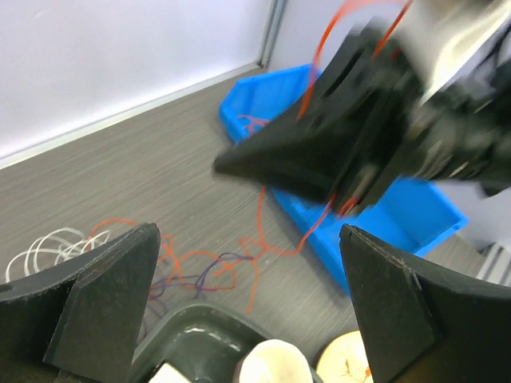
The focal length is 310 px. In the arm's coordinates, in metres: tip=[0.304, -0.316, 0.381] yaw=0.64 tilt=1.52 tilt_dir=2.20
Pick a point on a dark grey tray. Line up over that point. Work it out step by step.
Dark grey tray: at (201, 337)
Where the gripper would land: (201, 359)
Error right in the image ≈ -0.003 m
Error up in the image ≈ 0.027 m
Image right, in the arm's axes = (cos(yaw), sin(yaw)) = (cos(0.64), sin(0.64)) = (0.802, 0.597)
Image up, in the arm's axes = (-sin(yaw), cos(yaw)) = (-0.597, 0.802)
Move = error right × image right + error up × image up = -0.003 × (0.802, 0.597) + 0.027 × (-0.597, 0.802) = (-0.019, 0.020) m
Goal = tip + move = (0.304, -0.316) + (-0.019, 0.020) = (0.285, -0.296) m
Length of the move = √((-0.019)² + 0.020²) = 0.028 m
Lined up already (within 0.02 m)? 0.028 ≥ 0.02, so no
